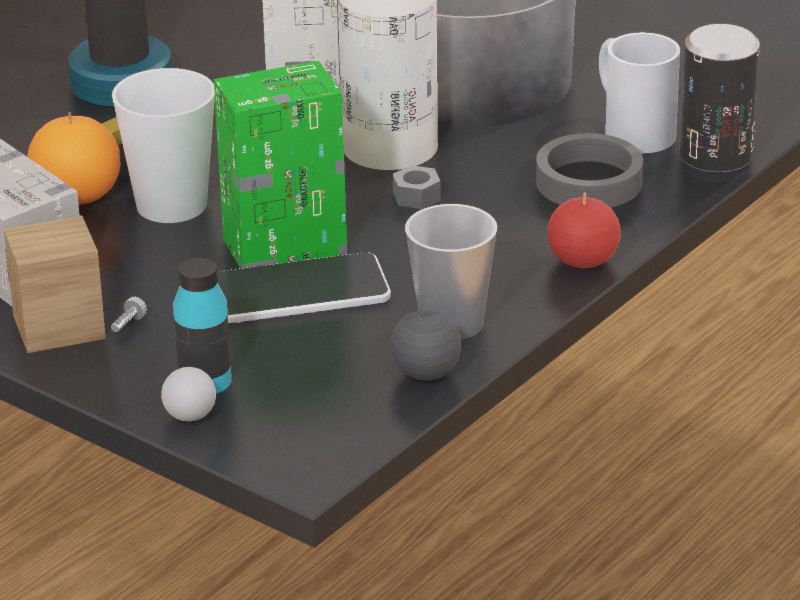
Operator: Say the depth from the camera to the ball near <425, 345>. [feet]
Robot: about 7.0 ft
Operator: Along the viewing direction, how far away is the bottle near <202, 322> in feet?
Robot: about 6.9 ft
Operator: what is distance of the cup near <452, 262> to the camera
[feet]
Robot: about 7.1 ft
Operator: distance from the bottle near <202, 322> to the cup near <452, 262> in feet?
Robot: about 0.7 ft
